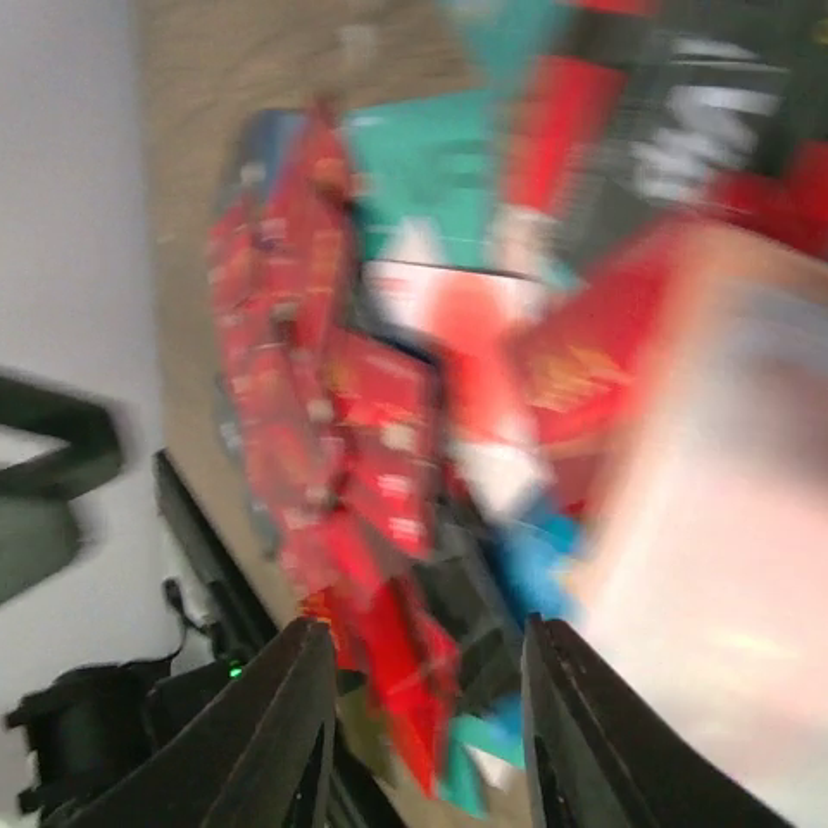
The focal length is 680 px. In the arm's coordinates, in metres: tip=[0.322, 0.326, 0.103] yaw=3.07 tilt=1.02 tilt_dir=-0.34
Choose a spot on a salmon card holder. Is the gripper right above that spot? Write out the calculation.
Salmon card holder: at (790, 490)
Going straight down, the gripper lands at: (702, 559)
Offset right in the picture ≈ 0.015 m
Offset up in the picture ≈ 0.018 m
Picture right, in the arm's axes = (cos(yaw), sin(yaw)) = (cos(3.07), sin(3.07)) = (-0.997, 0.072)
Picture up, in the arm's axes = (-sin(yaw), cos(yaw)) = (-0.072, -0.997)
Move = offset right × picture right + offset up × picture up = 0.015 × (-0.997, 0.072) + 0.018 × (-0.072, -0.997) = (-0.016, -0.017) m
Target = tip + move = (0.322, 0.326) + (-0.016, -0.017) = (0.306, 0.309) m
Distance to move = √((-0.016)² + (-0.017)²) = 0.023 m
Lined up (within 0.02 m)? 0.023 ≥ 0.02, so no
